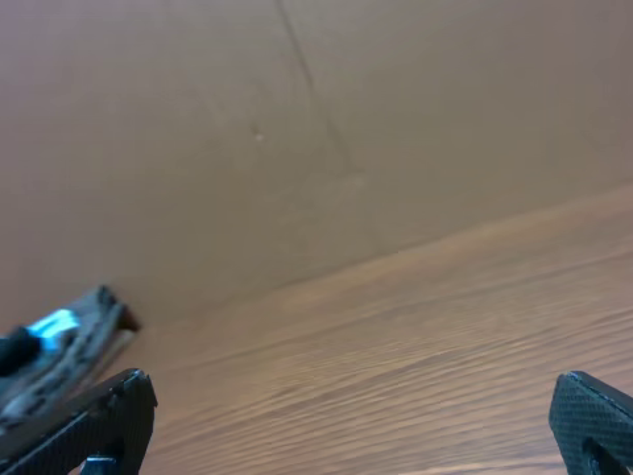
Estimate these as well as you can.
Estimate the camera's range to pixel (409, 240). Answer in inches. Number only. Answer: 25.0
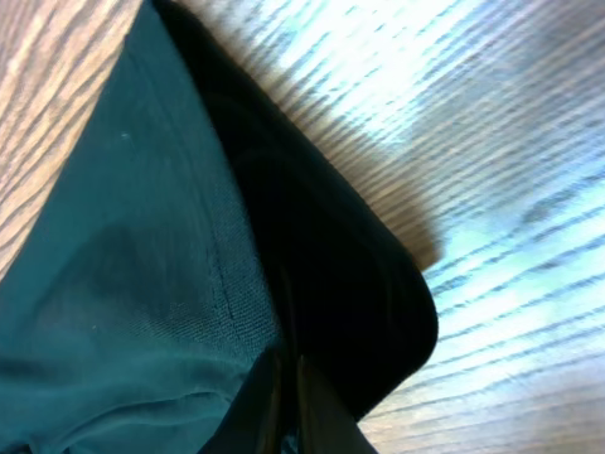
Estimate the camera's range to pixel (183, 149). Answer in inches. Number only. Answer: 6.3
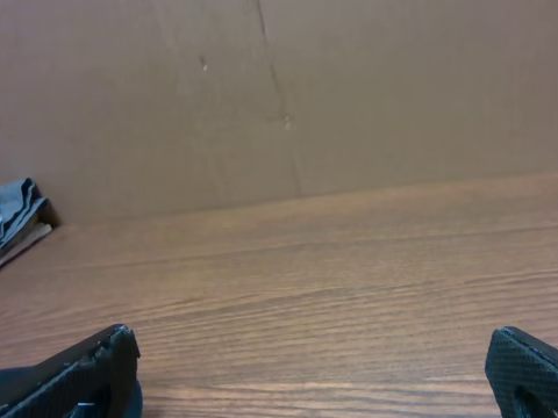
Estimate the camera's range to pixel (356, 236). Answer in inches. Number only. Answer: 19.6
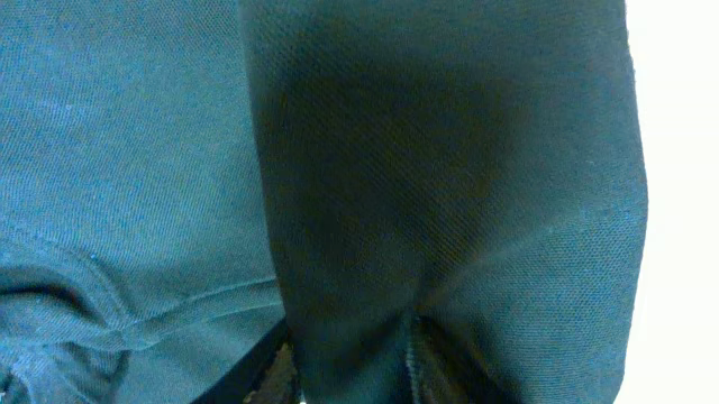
Estimate the camera's range to pixel (537, 384). Answer in inches. Number only. Answer: 3.5
